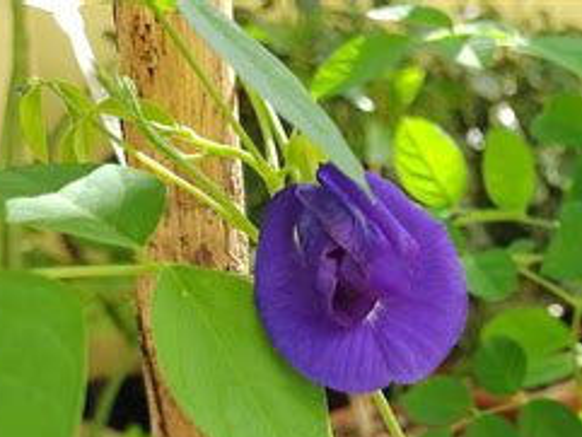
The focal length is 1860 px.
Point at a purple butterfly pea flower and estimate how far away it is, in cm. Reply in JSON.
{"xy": [358, 283], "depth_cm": 36.3}
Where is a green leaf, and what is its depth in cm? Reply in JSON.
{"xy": [237, 382], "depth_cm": 34.3}
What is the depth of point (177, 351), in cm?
33.9
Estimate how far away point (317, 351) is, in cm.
35.4
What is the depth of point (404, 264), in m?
0.365
